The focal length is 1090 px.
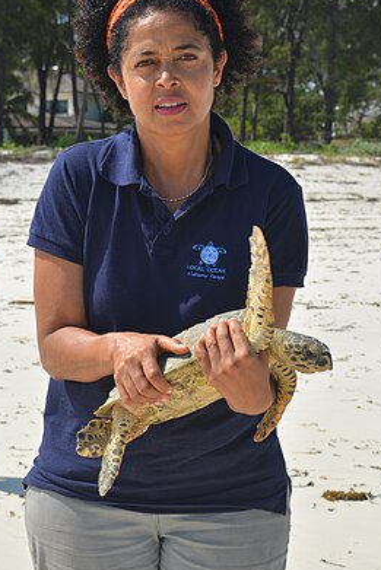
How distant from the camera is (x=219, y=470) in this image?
2057 mm

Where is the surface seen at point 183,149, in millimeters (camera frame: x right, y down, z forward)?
(-14, -265, 2129)

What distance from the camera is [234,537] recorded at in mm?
2045

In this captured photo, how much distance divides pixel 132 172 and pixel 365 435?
3.99 meters

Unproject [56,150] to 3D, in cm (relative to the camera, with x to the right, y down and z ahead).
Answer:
(-342, -342, 2785)

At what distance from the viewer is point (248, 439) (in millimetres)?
2083

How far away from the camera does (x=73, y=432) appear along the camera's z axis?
2079 millimetres

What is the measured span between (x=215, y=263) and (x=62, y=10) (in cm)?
3894

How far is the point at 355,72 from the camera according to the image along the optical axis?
4871 centimetres

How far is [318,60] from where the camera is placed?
47295mm

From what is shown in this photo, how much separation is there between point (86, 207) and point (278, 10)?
43.5 meters

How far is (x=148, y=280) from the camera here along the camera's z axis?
2036 mm

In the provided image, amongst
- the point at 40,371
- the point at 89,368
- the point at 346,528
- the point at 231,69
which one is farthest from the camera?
the point at 40,371

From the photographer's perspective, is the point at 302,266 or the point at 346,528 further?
the point at 346,528

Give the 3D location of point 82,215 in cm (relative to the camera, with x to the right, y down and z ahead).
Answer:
(-20, -13, 207)

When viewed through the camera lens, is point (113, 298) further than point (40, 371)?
No

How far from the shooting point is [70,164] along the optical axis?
210 centimetres

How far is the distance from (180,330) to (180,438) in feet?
0.67

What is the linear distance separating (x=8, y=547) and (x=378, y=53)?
4499 centimetres

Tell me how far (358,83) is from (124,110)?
5320cm

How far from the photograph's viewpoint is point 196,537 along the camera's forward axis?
2.04 meters

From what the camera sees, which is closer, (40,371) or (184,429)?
(184,429)

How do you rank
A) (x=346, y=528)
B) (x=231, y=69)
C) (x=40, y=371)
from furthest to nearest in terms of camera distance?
1. (x=40, y=371)
2. (x=346, y=528)
3. (x=231, y=69)
